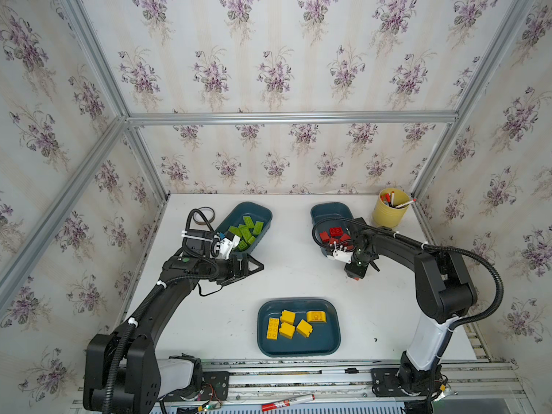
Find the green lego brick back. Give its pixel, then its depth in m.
(247, 220), 1.122 m
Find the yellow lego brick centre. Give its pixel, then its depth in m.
(288, 316), 0.851 m
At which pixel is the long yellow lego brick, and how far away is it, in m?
(273, 324), 0.847 m
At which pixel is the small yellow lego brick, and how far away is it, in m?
(287, 330), 0.822 m
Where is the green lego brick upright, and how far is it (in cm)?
(257, 229), 109.5 cm
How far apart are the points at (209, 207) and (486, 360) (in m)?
1.123
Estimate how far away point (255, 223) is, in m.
1.109
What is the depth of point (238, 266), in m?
0.724
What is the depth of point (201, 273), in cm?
62.2
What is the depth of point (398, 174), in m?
1.223
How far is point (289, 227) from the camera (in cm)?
110.9
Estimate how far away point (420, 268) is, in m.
0.525
